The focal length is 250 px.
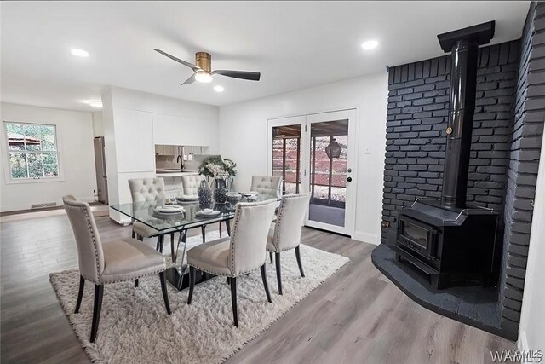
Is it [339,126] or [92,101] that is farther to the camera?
[92,101]

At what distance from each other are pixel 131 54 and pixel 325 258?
334 centimetres

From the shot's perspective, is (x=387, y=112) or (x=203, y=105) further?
(x=203, y=105)

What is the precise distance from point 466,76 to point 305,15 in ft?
5.22

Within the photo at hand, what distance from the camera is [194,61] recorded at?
302 centimetres

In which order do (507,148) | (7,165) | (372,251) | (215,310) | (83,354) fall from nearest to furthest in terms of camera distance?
(83,354), (215,310), (507,148), (372,251), (7,165)

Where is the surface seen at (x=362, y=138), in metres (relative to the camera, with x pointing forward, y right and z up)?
(3.67, 1.33, 0.64)

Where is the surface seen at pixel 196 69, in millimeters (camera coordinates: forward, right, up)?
(2645, -814, 1201)

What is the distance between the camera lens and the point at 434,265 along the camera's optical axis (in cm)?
232

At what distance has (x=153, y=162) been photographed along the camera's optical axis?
4.83m

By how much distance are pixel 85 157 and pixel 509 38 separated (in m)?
8.46

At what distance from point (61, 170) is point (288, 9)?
7.06 m

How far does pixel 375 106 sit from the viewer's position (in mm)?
3518

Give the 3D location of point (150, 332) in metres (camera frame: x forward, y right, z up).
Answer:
(1.78, -0.88, -1.09)

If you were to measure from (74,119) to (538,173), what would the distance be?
847cm

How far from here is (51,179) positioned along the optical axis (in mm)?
6160

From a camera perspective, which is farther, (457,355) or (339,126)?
(339,126)

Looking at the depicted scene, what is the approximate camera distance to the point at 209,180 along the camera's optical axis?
5.81 meters

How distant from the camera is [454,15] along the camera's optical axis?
2.03 metres

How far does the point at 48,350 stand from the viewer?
1.65 m

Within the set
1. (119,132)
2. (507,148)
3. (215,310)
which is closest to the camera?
(215,310)

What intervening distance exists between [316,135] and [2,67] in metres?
4.44

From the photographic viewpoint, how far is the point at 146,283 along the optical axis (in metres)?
2.48
